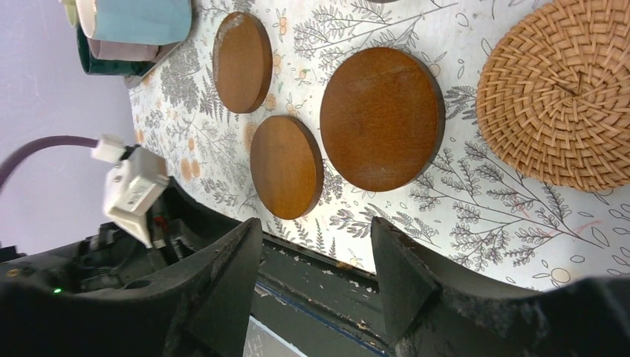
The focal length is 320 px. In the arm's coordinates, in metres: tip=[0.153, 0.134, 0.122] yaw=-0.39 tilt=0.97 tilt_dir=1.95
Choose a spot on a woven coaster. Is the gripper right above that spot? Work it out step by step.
Woven coaster: at (554, 91)
Spot straight below the gripper: (436, 179)
Error right in the picture ≈ 0.063 m
Error up in the picture ≈ 0.059 m
Picture right, in the arm's axes = (cos(yaw), sin(yaw)) = (cos(-0.39), sin(-0.39)) = (0.925, -0.380)
Picture up, in the arm's axes = (-sin(yaw), cos(yaw)) = (0.380, 0.925)
Move = error right × picture right + error up × picture up = 0.063 × (0.925, -0.380) + 0.059 × (0.380, 0.925) = (0.081, 0.031) m
Goal = tip + move = (0.153, 0.134) + (0.081, 0.031) = (0.234, 0.165) m
Distance to move = √(0.081² + 0.031²) = 0.087 m
Lined up (within 0.02 m)? 0.087 ≥ 0.02, so no
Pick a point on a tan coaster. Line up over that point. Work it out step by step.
Tan coaster: at (381, 114)
Spot straight below the gripper: (436, 179)
Error right in the picture ≈ -0.042 m
Error up in the picture ≈ 0.044 m
Picture right, in the arm's axes = (cos(yaw), sin(yaw)) = (cos(-0.39), sin(-0.39)) = (0.925, -0.380)
Picture up, in the arm's axes = (-sin(yaw), cos(yaw)) = (0.380, 0.925)
Move = error right × picture right + error up × picture up = -0.042 × (0.925, -0.380) + 0.044 × (0.380, 0.925) = (-0.022, 0.057) m
Goal = tip + move = (0.153, 0.134) + (-0.022, 0.057) = (0.131, 0.191) m
Distance to move = √((-0.022)² + 0.057²) = 0.061 m
Lined up to begin with (within 0.02 m)? 0.061 ≥ 0.02, so no
